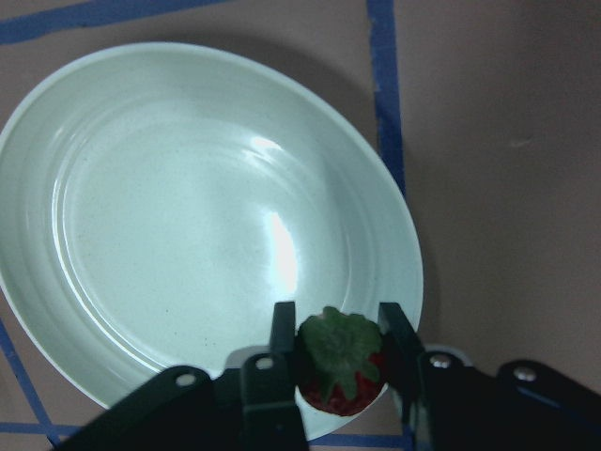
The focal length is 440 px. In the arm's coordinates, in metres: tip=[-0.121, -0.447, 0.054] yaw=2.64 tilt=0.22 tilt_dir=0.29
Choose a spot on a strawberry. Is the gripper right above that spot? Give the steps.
Strawberry: at (340, 371)
Spot straight below the gripper: (339, 330)
Gap right in the picture ≈ 0.003 m
Gap up in the picture ≈ 0.004 m
Picture right, in the arm's axes = (cos(yaw), sin(yaw)) = (cos(2.64), sin(2.64)) = (-0.877, 0.481)
Picture up, in the arm's axes = (-sin(yaw), cos(yaw)) = (-0.481, -0.877)
Move = gap right · picture right + gap up · picture up = 0.003 · (-0.877, 0.481) + 0.004 · (-0.481, -0.877) = (-0.005, -0.002) m
Target = tip + move = (-0.121, -0.447) + (-0.005, -0.002) = (-0.126, -0.449) m
Distance to move = √((-0.005)² + (-0.002)²) = 0.005 m
Lined up (within 0.02 m)? 0.005 < 0.02, so yes
